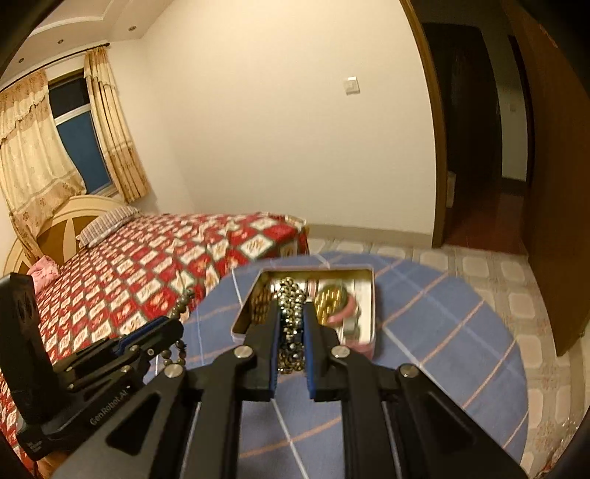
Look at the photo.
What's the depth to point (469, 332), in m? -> 0.226m
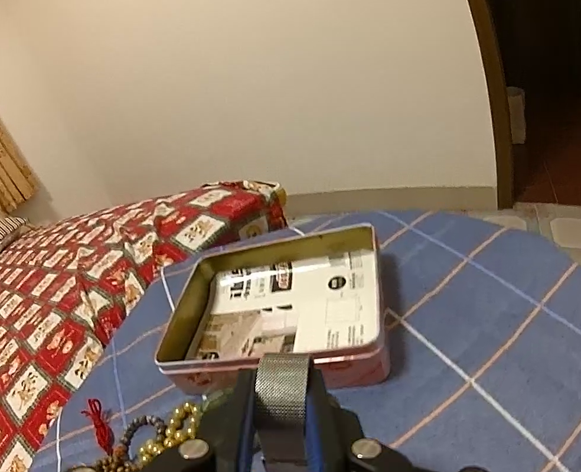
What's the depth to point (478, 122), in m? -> 1.189m
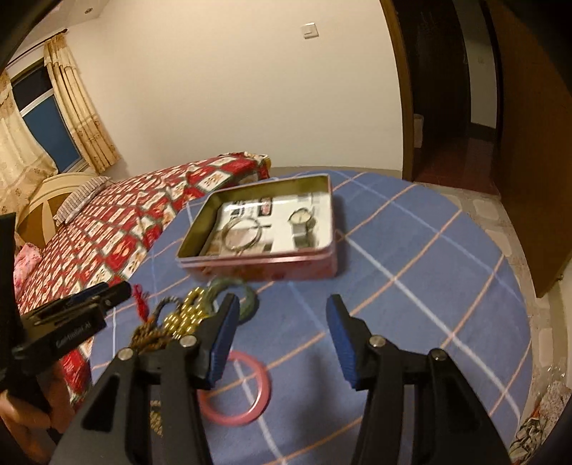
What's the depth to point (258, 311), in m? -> 0.234m
